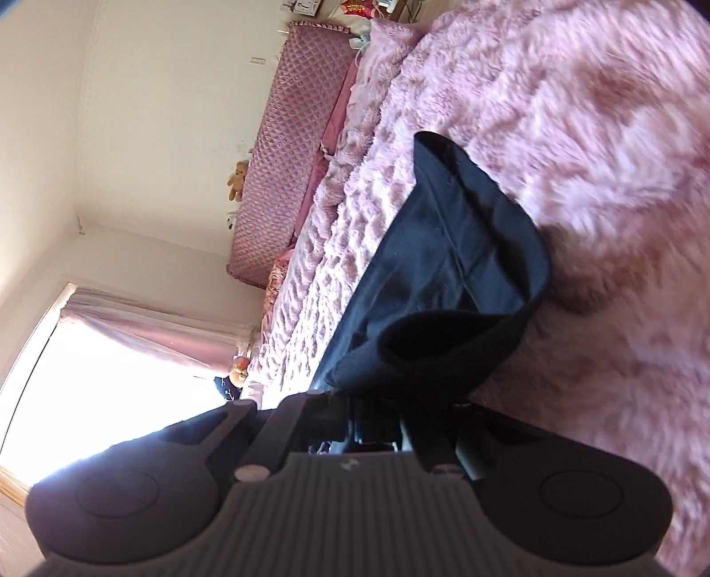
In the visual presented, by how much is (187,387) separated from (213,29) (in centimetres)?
260.6

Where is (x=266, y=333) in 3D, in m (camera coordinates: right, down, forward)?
(-0.499, 0.199, 1.952)

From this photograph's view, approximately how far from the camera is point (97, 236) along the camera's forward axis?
2.315 meters

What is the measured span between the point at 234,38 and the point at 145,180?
1328mm

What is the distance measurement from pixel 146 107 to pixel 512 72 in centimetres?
263.6

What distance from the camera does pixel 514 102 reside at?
18.3 cm

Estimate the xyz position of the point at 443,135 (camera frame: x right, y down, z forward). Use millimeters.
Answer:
(97, -171, 307)

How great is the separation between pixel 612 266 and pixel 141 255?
2967 mm

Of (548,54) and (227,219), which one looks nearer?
(548,54)

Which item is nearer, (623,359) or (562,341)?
(623,359)

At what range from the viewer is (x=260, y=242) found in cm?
240.9

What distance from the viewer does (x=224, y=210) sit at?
251.3 centimetres

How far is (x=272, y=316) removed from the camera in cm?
197.4

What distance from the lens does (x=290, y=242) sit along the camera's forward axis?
2390 millimetres

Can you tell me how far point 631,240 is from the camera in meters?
0.096

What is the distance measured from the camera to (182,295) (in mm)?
2279

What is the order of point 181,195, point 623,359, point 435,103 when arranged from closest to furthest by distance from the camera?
1. point 623,359
2. point 435,103
3. point 181,195

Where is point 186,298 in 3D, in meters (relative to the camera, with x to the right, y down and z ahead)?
(-1.221, -0.013, 2.274)

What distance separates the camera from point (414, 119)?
379mm

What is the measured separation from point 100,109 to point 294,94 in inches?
63.59

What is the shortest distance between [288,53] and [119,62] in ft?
4.415

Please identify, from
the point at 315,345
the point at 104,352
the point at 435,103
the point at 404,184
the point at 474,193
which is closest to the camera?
the point at 474,193

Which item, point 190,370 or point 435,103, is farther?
point 190,370
